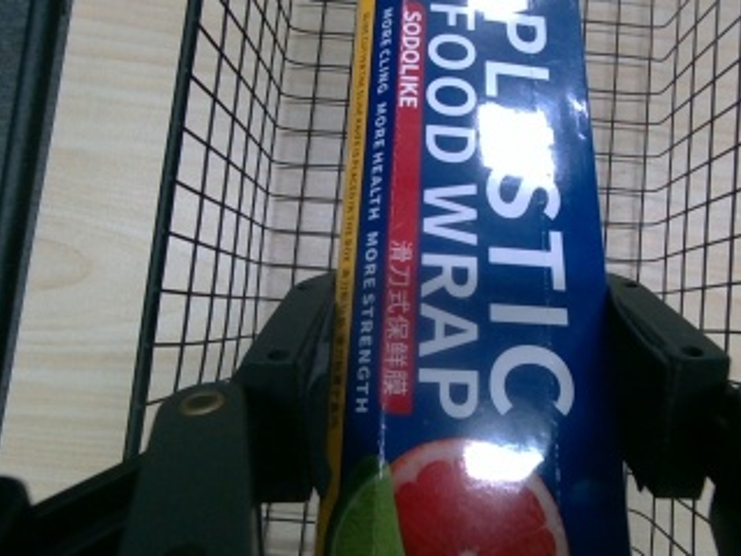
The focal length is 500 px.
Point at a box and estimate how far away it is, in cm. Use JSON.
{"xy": [478, 466], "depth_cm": 7.7}
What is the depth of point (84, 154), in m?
0.192
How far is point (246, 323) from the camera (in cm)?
18.8
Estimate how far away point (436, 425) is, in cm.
7.9
